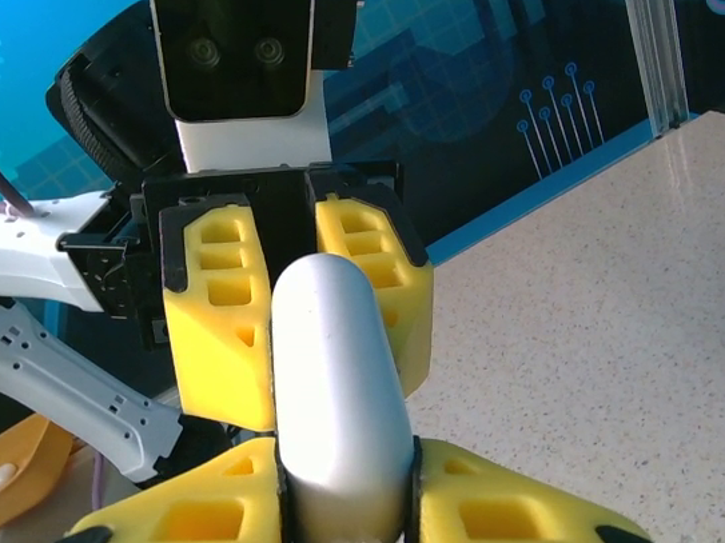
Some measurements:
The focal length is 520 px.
Q1. Need depth of pixel (123, 338) from the camera.
A1. 0.794 metres

Q2. Does pixel (594, 180) or pixel (374, 376) sit farther from the camera?
A2. pixel (594, 180)

Q3. How far from the camera would you say pixel (314, 260) is?
A3. 0.106 metres

Q4. Depth to pixel (584, 404), please.
A4. 0.499 metres

